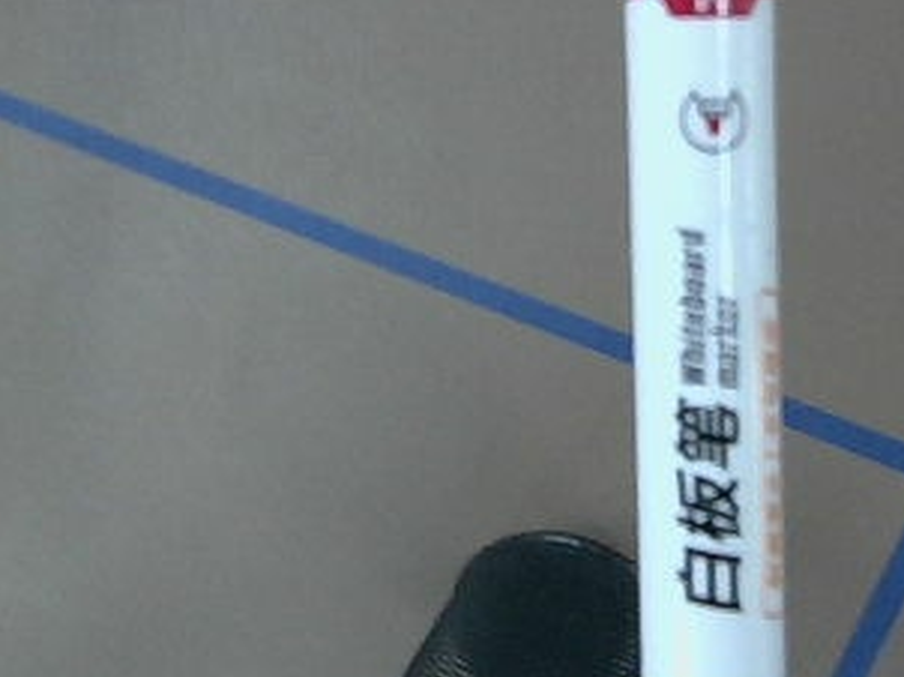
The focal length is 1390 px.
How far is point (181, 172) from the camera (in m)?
0.441
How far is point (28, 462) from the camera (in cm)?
50.8
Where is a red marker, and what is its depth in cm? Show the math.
Position in the image: (698, 13)
Opposite edges: (636, 404), (780, 401)
Apparent span = sqrt((780 - 636)^2 + (404 - 401)^2) = 144 px
Actual span: about 1.4 cm
Depth = focal length * actual span / apparent span = 1390 * 1.4 / 144 = 13.5 cm
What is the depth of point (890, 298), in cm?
39.4
